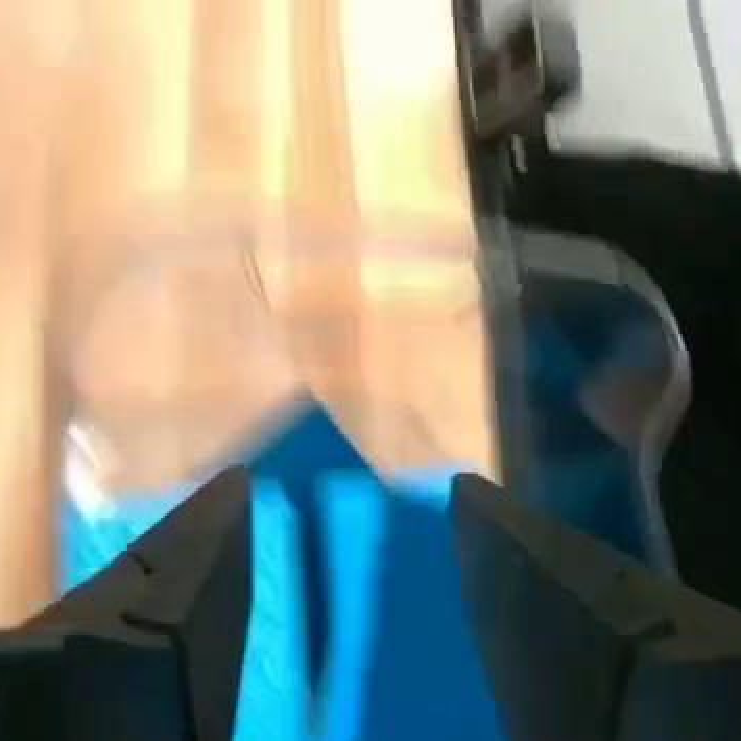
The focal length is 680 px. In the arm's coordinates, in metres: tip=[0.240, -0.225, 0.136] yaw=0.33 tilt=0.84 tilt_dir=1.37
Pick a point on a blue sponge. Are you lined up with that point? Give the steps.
Blue sponge: pixel (337, 564)
Going straight down, the gripper lands at: (110, 565)
Error right in the image: about 0.069 m
Error up in the image: about 0.000 m
Image right, in the arm's axes = (cos(yaw), sin(yaw)) = (cos(0.33), sin(0.33)) = (0.946, 0.324)
Image up, in the arm's axes = (-sin(yaw), cos(yaw)) = (-0.324, 0.946)
Move = error right * image right + error up * image up = 0.069 * (0.946, 0.324) + 0.000 * (-0.324, 0.946) = (0.065, 0.022) m
Goal = tip + move = (0.240, -0.225) + (0.065, 0.022) = (0.305, -0.203) m
Length of the move = sqrt(0.065^2 + 0.022^2) = 0.069 m
Lined up (within 0.02 m)? 0.069 >= 0.02, so no
